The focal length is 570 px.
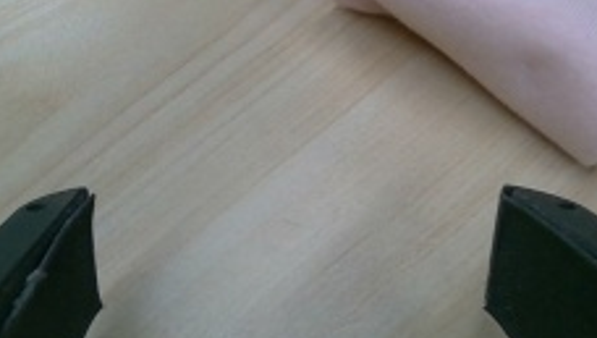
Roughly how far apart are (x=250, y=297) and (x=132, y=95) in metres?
0.059

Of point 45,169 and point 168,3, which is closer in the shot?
point 45,169

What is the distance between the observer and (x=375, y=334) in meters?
0.117

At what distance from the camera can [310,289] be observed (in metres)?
0.120

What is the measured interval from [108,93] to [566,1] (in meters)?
0.109

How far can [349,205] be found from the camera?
0.429ft

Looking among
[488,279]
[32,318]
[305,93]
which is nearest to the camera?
[32,318]

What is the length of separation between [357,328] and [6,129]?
9.3 cm

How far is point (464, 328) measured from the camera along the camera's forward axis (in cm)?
11.9

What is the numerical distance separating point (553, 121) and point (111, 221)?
0.105 metres

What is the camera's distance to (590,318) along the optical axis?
3.05 inches

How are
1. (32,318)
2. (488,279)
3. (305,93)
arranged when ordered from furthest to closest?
(305,93)
(488,279)
(32,318)

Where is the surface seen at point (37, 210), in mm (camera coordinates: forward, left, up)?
(81, 39, -6)

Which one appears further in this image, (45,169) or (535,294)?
(45,169)

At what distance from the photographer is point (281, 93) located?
144 millimetres

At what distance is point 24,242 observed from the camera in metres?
0.073

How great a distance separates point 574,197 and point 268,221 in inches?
2.81

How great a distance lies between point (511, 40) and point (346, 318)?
2.87 inches

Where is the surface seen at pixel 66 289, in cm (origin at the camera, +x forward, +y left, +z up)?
(8.0, 3.4, -1.8)

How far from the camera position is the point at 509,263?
0.094 metres

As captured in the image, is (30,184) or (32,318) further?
(30,184)

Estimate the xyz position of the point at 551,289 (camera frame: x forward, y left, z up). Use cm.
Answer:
(8.5, -3.6, -1.7)

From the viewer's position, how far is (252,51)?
0.493 ft
